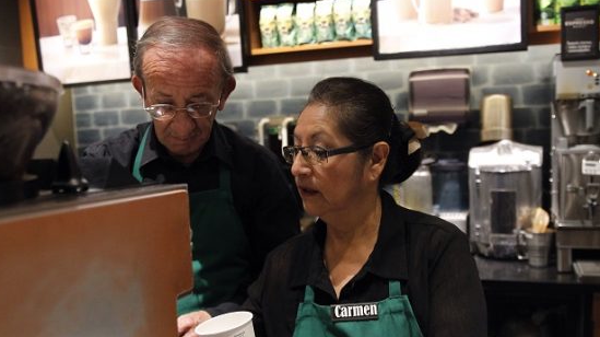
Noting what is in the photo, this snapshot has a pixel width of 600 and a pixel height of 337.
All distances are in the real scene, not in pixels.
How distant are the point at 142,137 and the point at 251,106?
7.01 feet

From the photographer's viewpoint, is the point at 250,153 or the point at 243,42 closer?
the point at 250,153

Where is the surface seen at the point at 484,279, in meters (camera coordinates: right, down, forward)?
(0.83, 0.50, 2.47)

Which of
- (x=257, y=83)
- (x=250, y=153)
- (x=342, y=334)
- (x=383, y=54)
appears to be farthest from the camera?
(x=257, y=83)

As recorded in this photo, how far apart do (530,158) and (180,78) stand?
6.63ft

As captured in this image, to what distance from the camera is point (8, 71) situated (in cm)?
55

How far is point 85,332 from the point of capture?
632 millimetres

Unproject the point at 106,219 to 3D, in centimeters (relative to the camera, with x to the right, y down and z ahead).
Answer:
(-22, 6, 64)

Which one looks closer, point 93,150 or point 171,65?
point 171,65

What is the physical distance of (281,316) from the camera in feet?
4.89

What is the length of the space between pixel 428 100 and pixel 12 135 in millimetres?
2709

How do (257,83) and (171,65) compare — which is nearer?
(171,65)

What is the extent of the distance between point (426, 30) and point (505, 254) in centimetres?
123

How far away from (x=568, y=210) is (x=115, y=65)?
8.92 ft

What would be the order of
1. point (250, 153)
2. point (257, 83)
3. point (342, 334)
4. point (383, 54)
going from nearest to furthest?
point (342, 334) → point (250, 153) → point (383, 54) → point (257, 83)

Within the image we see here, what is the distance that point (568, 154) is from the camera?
8.35 feet

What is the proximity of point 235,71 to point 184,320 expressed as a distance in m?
2.16

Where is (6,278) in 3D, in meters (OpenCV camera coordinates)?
(-0.28, 0.11, 0.54)

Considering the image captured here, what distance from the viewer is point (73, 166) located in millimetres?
688

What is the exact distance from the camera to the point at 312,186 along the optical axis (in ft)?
4.77

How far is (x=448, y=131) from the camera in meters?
3.05

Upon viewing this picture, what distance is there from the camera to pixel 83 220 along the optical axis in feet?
2.02

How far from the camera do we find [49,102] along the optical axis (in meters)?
0.63
